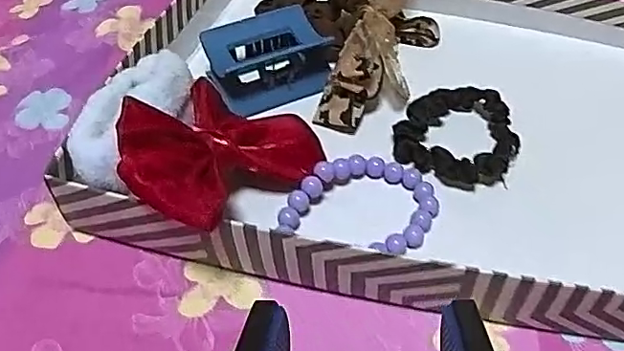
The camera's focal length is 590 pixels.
If this photo were flipped upside down, would the black scrunchie near (486, 168) appear below the blue clip near (268, 60)?
Answer:
No
To stack the blue clip near (268, 60) on top of the black scrunchie near (486, 168), which way across the picture must the blue clip near (268, 60) be moved, left or right?
Answer:
Right
To turn away from the black scrunchie near (486, 168), should the wrist camera pan right or left?
Answer:
Left
If the photo were rotated 180 degrees, which side of the blue clip near (268, 60) would the red bow near (172, 164) be on, left or right?
Answer:
Right
To set a sponge in the same half of the image as the red bow near (172, 164), should the robot put it in the left or right half?
Answer:
Left
